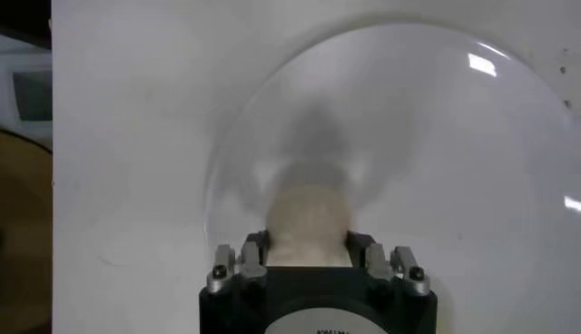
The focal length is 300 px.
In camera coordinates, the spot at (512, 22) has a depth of 26.0cm.
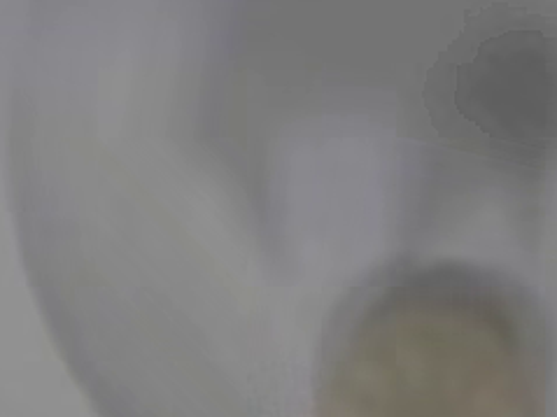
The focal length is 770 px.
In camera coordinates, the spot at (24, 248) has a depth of 29.9cm.
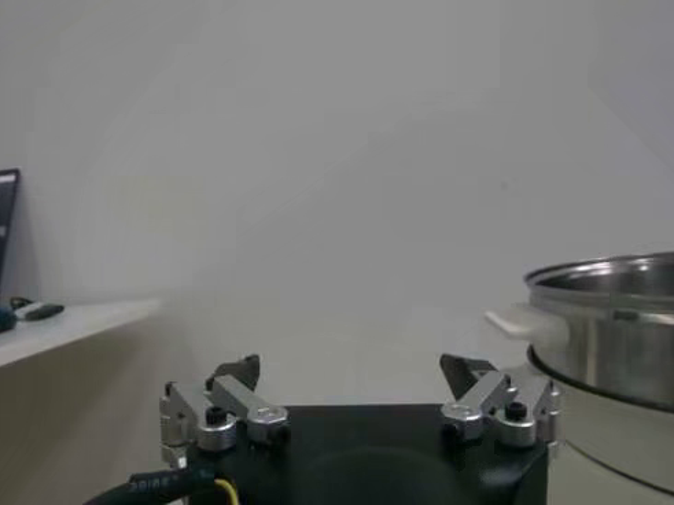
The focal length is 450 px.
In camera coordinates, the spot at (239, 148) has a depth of 67.6cm.
